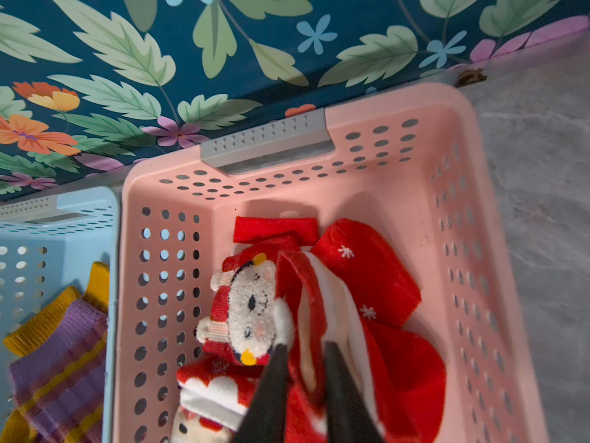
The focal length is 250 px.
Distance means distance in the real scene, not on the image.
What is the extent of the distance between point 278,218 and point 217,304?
7.8cm

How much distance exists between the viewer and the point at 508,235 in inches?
6.81

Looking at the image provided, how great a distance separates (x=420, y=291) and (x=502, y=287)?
3.24 inches

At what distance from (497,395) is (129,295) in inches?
8.31

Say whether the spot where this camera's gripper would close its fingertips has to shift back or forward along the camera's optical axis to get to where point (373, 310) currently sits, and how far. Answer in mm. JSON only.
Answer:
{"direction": "forward", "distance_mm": 81}

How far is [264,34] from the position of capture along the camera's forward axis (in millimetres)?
164

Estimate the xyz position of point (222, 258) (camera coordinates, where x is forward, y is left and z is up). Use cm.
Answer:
(23.4, 6.7, -3.2)

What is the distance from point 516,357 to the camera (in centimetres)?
9.7

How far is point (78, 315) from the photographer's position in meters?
0.26

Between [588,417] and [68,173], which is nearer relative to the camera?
[588,417]

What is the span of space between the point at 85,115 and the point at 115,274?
15.4cm

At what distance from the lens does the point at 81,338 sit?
0.807 ft

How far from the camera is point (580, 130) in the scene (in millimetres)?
166

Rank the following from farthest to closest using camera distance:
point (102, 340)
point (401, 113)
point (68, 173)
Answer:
point (68, 173)
point (102, 340)
point (401, 113)

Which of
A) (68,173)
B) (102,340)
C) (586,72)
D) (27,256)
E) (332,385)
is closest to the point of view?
(332,385)

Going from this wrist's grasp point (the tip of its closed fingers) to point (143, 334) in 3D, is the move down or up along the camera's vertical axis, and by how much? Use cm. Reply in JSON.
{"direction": "down", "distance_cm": 2.3}

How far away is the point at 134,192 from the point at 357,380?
17.6 centimetres

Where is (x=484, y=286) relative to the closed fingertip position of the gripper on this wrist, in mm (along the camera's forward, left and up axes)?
(18, -86, 20)

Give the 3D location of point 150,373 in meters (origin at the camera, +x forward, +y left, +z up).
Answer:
(0.174, 0.099, -0.097)

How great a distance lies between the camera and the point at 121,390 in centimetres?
15.6

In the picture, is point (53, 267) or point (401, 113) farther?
point (53, 267)

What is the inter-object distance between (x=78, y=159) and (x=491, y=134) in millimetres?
418

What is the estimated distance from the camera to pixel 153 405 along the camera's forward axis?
173 mm

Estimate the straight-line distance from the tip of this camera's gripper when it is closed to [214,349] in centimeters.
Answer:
10.4

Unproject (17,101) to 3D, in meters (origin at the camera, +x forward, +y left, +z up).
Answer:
(0.202, 0.224, 0.090)

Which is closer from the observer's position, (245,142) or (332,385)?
(332,385)

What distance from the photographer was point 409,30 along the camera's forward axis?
17.1 centimetres
